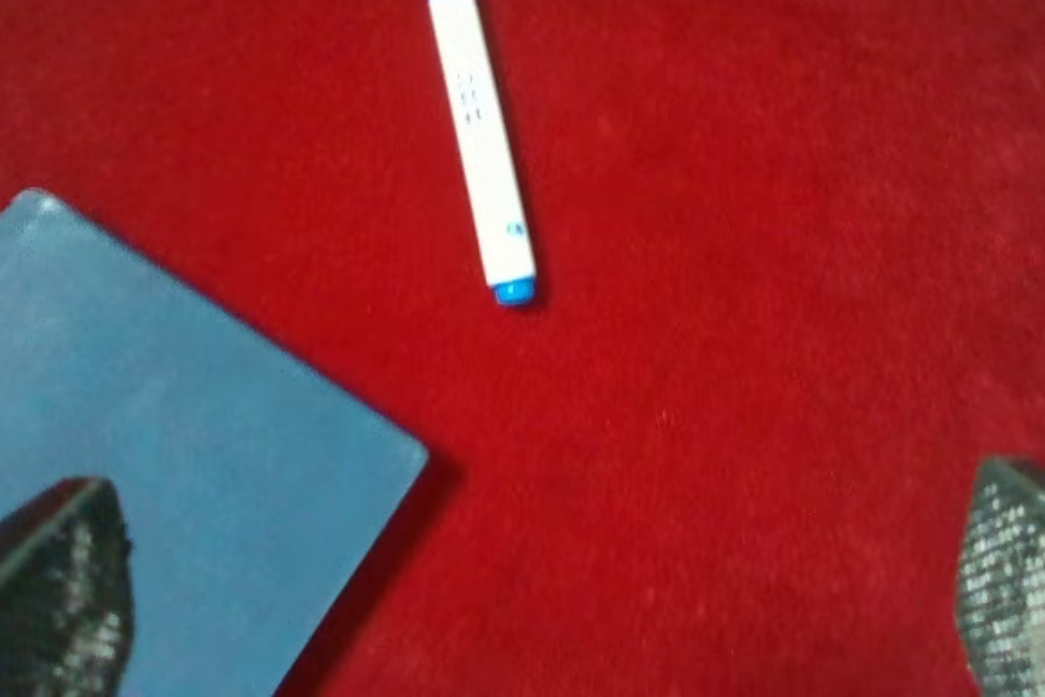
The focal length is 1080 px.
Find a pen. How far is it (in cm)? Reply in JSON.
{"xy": [478, 119], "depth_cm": 36.1}
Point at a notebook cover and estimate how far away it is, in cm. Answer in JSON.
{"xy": [85, 364], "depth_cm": 33.7}
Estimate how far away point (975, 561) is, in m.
0.117
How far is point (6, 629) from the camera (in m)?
0.092
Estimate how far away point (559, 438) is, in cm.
36.9
